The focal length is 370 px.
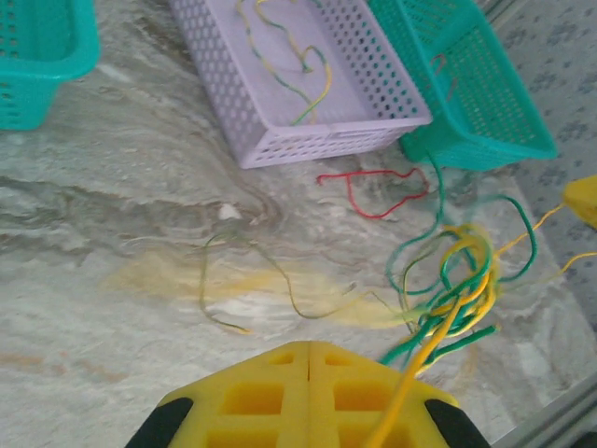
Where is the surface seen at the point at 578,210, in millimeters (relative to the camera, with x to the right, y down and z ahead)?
(249, -13, 327)

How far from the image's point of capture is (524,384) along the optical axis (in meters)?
0.460

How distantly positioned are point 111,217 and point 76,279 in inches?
2.24

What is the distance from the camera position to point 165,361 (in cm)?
27.4

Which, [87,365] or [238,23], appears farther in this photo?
[238,23]

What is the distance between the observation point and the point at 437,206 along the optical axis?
1.734 feet

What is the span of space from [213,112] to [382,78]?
24.2 centimetres

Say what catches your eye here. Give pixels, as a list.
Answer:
- red strand (373, 191)

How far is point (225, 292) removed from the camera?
32.0cm

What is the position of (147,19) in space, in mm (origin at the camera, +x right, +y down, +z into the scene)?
(-174, -231, 407)

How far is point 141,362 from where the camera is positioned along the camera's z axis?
0.873 feet

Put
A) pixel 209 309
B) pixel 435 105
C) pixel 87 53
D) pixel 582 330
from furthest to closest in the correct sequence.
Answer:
pixel 582 330
pixel 435 105
pixel 209 309
pixel 87 53

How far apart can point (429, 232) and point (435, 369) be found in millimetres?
175

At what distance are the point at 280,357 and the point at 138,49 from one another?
1.336 feet

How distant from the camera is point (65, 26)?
251 millimetres

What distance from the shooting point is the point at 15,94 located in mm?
239

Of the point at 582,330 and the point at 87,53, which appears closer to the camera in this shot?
the point at 87,53

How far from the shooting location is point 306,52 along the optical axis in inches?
20.50
